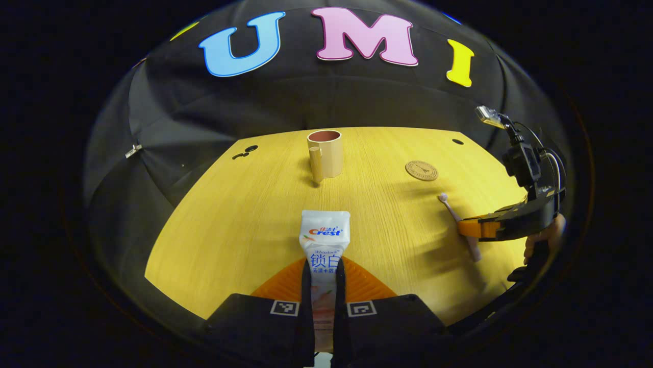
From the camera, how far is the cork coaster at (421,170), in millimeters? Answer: around 367 millimeters
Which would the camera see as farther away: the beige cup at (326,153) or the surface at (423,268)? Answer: the beige cup at (326,153)
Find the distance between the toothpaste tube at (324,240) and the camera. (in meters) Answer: around 0.137 meters
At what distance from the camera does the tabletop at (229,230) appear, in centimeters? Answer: around 26.8 centimeters
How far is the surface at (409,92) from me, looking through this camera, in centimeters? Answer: around 44.8 centimeters
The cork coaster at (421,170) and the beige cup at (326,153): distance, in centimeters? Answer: around 24.7 centimeters
